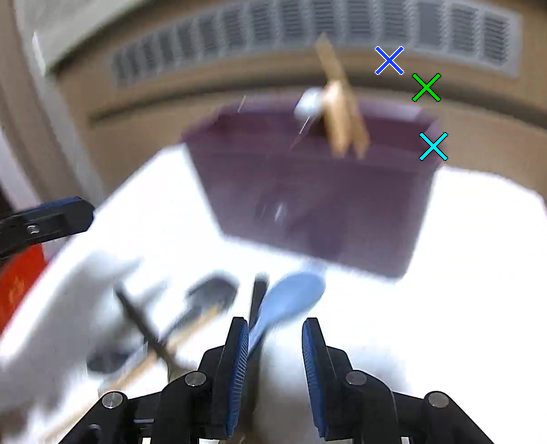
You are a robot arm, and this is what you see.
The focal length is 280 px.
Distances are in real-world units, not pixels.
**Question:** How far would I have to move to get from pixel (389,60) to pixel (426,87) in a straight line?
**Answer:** about 5.0 centimeters

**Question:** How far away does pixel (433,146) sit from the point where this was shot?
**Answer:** about 15.0 centimeters

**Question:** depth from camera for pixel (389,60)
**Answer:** about 24.4 centimeters

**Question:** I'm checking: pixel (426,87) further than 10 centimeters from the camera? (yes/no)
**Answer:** yes

